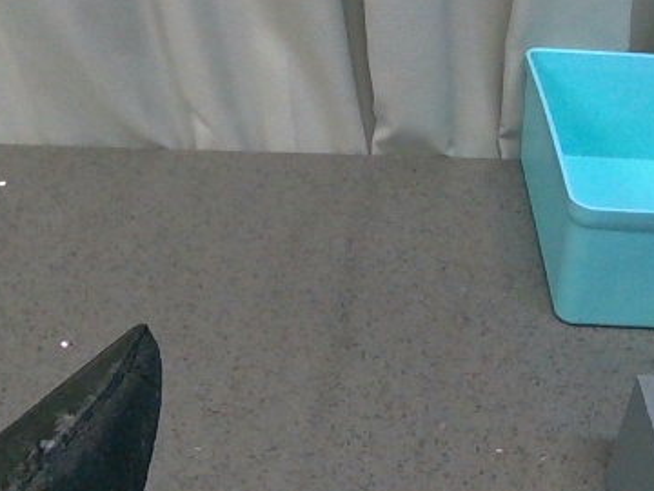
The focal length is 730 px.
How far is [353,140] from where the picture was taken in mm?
654

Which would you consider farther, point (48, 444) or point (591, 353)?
point (591, 353)

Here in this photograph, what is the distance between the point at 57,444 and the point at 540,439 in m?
0.372

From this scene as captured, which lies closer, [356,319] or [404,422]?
[404,422]

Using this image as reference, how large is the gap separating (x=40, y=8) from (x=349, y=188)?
0.961 ft

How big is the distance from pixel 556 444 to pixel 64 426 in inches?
14.67

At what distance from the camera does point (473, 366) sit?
1.487ft

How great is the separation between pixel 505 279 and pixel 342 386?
15.5cm

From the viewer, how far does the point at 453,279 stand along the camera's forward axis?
1.713ft

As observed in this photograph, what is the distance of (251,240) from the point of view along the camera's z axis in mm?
563

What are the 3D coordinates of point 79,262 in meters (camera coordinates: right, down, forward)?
(-0.179, 0.012, 0.544)

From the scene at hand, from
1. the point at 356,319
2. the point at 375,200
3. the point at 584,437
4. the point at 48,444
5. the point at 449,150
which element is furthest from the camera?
the point at 449,150

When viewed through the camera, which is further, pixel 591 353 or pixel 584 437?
pixel 591 353

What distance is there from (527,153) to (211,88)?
10.96 inches

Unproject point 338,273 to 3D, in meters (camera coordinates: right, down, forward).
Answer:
(0.009, 0.020, 0.529)

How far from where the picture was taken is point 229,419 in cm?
42.6

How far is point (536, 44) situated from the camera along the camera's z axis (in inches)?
23.25

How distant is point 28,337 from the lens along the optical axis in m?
0.485

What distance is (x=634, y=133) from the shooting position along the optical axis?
2.056 ft

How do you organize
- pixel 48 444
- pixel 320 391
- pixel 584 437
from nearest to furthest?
pixel 48 444, pixel 584 437, pixel 320 391

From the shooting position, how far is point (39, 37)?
24.41 inches

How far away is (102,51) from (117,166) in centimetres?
9.9

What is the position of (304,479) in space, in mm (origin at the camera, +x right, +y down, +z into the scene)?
(-11, 123, 392)
